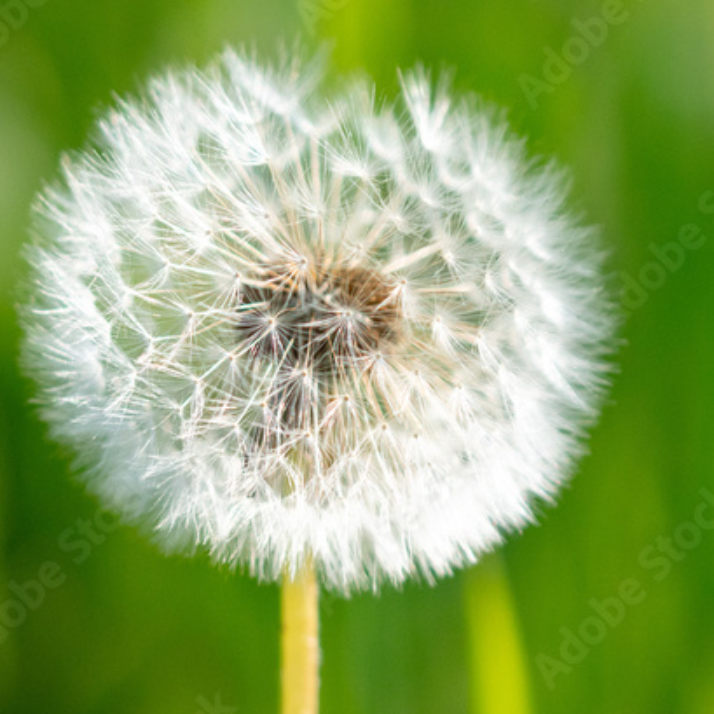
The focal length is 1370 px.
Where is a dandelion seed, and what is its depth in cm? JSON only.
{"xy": [316, 323], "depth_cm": 9.9}
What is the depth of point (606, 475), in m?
0.133
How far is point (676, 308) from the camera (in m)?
0.134
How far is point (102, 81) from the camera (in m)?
0.137
